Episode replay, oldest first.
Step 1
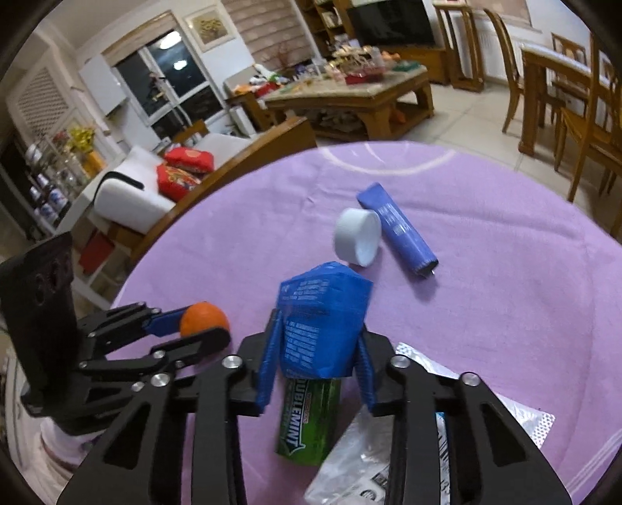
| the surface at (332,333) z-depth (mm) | 97 |
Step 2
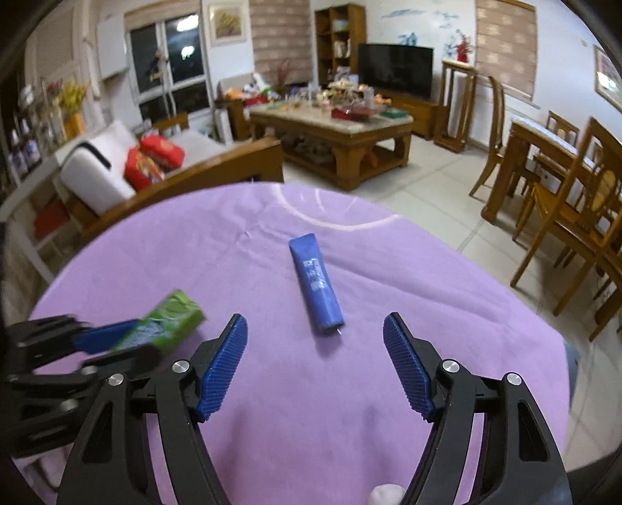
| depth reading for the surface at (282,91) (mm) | 2669 |
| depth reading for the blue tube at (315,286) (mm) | 186 |
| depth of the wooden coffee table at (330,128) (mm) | 1380 |
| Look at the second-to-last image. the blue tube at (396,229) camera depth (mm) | 162 |
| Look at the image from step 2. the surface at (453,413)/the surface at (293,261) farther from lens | surface at (293,261) |
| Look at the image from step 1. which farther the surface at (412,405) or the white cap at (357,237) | white cap at (357,237) |
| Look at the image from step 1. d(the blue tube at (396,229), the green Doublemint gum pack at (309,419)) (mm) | 132 |
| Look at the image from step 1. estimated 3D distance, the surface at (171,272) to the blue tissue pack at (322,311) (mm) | 221 |
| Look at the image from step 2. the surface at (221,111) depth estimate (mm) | 2383 |
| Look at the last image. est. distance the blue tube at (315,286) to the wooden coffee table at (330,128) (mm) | 1476 |
